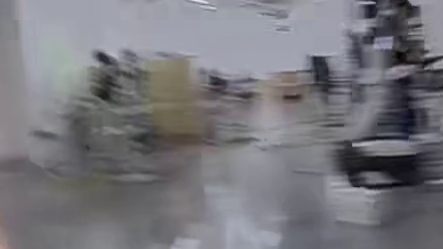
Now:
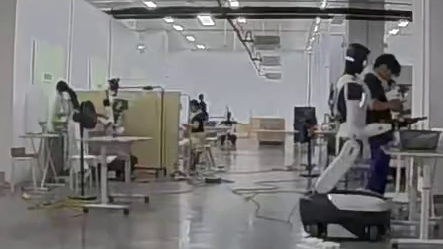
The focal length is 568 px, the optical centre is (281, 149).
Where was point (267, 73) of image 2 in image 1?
[278, 26]
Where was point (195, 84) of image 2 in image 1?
[207, 45]
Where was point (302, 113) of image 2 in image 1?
[319, 62]
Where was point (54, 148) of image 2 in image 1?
[77, 126]
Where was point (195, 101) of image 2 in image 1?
[209, 62]
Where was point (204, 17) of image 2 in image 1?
out of view
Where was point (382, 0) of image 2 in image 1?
out of view
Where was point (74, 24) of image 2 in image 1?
out of view
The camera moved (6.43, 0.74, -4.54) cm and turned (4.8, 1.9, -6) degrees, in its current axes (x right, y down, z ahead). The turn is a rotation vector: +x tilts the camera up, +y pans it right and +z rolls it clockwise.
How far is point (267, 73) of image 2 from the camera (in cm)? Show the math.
Same point in image 1: (278, 26)
Lens distortion: small
With the camera's turn undone = (278, 26) rotated by (-4.8, -1.9, 6) degrees = (270, 74)
Shift in x = 270 - 267 = 3 px, too small to triangulate
Depth by eye ≈ 783.2 cm
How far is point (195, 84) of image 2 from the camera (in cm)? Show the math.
Same point in image 1: (207, 45)
Lens distortion: small
With the camera's turn undone = (207, 45) rotated by (-4.8, -1.9, 6) degrees = (198, 85)
Shift in x = 198 - 195 = 3 px, too small to triangulate
Depth by eye ≈ 776.3 cm
